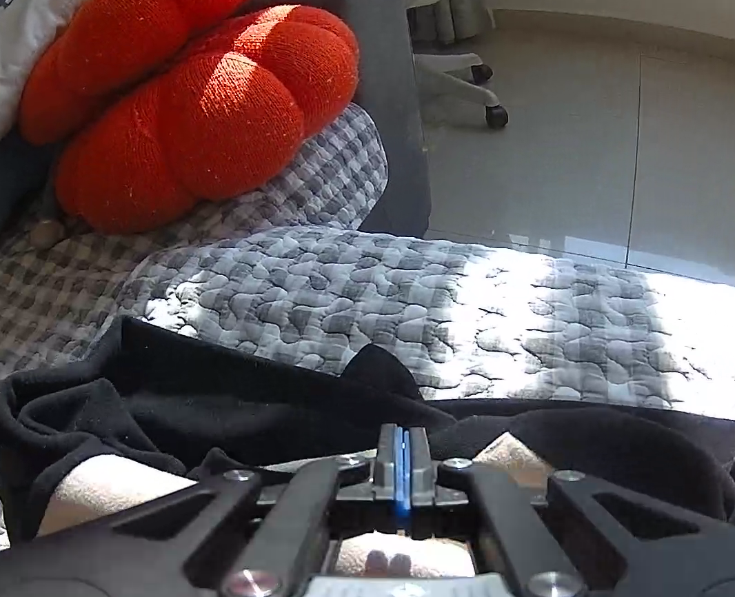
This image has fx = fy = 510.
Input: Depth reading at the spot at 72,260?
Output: Maybe 471 millimetres.
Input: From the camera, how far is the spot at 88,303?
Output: The spot at 88,303 sits about 410 millimetres away.
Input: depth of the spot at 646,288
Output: It's 308 millimetres away.
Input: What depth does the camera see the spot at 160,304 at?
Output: About 365 millimetres.
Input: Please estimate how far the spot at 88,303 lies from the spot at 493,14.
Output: Approximately 1950 millimetres.
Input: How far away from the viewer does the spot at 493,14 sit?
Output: Depth: 1800 millimetres.
